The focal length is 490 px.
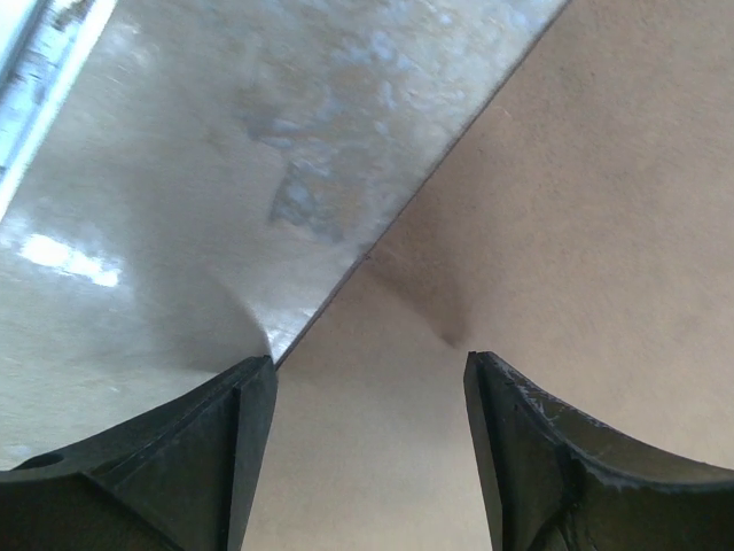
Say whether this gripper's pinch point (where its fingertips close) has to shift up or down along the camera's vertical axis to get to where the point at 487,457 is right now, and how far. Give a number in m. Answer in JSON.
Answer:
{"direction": "down", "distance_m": 0.022}

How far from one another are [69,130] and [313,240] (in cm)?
6.2

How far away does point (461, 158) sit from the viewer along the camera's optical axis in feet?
0.455

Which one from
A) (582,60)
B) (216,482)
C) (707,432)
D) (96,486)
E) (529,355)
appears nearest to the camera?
(96,486)

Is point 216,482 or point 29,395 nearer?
point 216,482

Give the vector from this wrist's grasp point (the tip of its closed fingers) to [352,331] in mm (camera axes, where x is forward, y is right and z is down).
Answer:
(7, -6, -9)

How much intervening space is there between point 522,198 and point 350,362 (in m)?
0.075

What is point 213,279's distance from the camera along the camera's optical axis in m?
0.137

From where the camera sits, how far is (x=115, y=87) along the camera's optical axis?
112 mm

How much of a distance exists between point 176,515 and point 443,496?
0.141 meters

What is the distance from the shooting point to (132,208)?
124mm

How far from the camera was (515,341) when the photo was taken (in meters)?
0.175

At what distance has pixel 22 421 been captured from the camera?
0.141 meters

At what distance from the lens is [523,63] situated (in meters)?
0.133

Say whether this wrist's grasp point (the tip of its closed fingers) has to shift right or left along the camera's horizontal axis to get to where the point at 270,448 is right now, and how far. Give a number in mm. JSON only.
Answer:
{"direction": "left", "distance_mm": 33}

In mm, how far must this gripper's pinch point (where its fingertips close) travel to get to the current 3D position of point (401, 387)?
27

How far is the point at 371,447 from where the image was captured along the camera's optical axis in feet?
0.584

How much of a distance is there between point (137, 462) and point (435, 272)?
0.330 feet

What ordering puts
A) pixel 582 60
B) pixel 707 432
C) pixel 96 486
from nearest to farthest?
1. pixel 96 486
2. pixel 582 60
3. pixel 707 432

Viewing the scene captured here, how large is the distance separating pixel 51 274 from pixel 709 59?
196mm

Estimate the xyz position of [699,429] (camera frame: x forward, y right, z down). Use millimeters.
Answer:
(230, 163, 76)

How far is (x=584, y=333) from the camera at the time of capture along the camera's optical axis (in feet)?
0.595

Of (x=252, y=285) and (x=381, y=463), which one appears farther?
(x=381, y=463)

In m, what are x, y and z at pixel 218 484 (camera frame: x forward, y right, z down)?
(0.105, -0.031, 0.044)

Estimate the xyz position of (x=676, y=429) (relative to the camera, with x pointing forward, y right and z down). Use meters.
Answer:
(0.224, 0.148, 0.074)

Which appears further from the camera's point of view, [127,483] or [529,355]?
[529,355]

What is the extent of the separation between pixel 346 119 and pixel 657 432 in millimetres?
204
